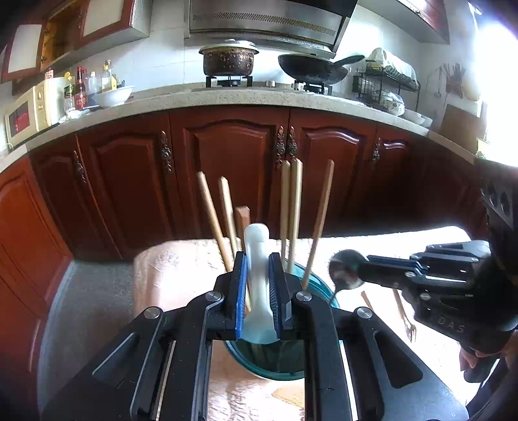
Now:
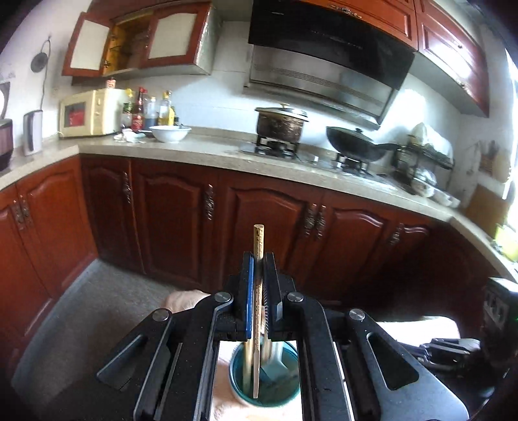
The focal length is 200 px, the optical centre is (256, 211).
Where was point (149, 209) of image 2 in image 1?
[106, 182]
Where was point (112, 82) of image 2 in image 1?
[50, 72]
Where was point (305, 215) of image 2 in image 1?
[274, 141]
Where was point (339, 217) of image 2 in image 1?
[312, 138]
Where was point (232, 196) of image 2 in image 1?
[190, 138]
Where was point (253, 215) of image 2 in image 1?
[216, 153]
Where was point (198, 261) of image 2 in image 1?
[171, 223]
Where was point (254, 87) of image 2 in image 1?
[196, 37]
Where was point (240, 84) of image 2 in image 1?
[181, 38]
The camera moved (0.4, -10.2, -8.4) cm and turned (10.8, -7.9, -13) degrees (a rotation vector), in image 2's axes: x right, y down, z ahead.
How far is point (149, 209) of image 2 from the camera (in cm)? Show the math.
Match in image 1: (106, 182)
Lens distortion: too large to triangulate
Depth ≈ 80.0 cm
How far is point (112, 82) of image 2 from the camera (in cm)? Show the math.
Match in image 1: (50, 72)
Lens distortion: too large to triangulate
Depth ≈ 77.4 cm
